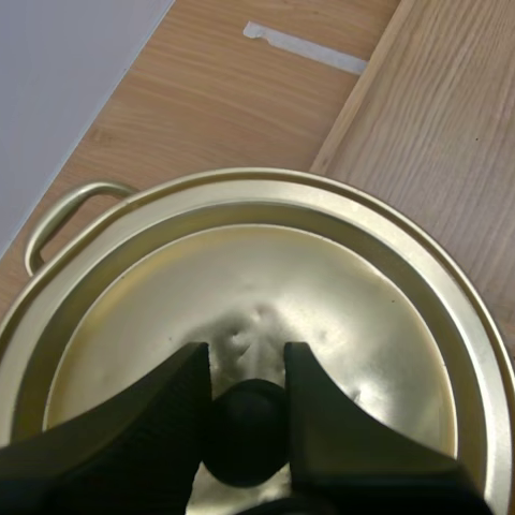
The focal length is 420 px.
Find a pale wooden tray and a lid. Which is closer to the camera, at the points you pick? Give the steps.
Pale wooden tray: at (481, 122), depth ≈ 23.9 cm
Lid: at (247, 262), depth ≈ 14.7 cm
Compare the depths: 14.7 < 23.9
Closer: lid
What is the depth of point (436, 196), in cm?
22.9
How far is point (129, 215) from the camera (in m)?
0.141
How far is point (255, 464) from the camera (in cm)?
11.1
